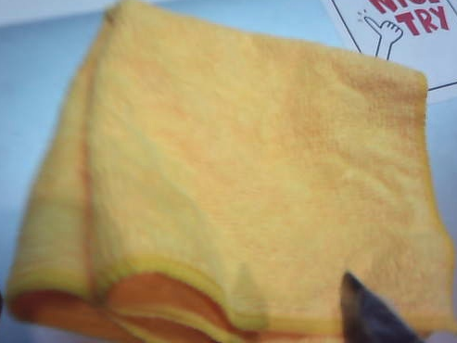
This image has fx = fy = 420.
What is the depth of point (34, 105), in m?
0.19
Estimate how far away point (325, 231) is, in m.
0.18
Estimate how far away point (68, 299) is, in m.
0.15
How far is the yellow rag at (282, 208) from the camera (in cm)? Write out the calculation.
Physical span ≈ 18.3 cm
Edge pixels: (48, 151), (454, 251)
Span in the image = sqrt((454 - 48)^2 + (251 - 151)^2) = 418 px
Depth = focal length * physical span / span in the image = 420 * 18.3 / 418 = 18.4 cm
